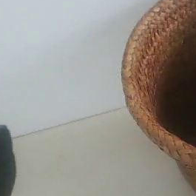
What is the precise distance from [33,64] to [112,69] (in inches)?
4.49

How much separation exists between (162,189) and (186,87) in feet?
0.500

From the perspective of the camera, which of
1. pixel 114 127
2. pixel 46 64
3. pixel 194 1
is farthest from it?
pixel 114 127

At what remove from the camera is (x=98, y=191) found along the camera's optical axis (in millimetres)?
562

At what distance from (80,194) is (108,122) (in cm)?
12.4

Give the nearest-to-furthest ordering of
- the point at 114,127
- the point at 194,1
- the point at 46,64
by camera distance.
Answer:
the point at 194,1 < the point at 46,64 < the point at 114,127

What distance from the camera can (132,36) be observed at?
0.402 metres

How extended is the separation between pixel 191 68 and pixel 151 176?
0.569ft

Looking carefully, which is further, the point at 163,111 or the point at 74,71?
the point at 74,71

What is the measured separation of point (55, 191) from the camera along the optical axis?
0.583 meters

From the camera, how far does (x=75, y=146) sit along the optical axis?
620 millimetres

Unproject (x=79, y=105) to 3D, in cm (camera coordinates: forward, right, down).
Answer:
(61.7, -3.0, 1.2)

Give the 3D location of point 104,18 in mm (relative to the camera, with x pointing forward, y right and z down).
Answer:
(476, 8, -105)

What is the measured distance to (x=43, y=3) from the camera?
1.479 feet

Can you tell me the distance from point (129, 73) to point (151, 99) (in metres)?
0.070

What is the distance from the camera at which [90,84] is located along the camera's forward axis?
1.896 ft

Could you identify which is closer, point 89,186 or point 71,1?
point 71,1

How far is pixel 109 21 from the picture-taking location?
1.578ft

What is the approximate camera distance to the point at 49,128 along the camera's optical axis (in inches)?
25.83

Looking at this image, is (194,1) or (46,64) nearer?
(194,1)

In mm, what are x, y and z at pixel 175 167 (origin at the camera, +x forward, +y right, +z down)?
(548, 116, 104)

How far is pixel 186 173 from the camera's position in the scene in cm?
44.9

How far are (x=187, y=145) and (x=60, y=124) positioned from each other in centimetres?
37.6
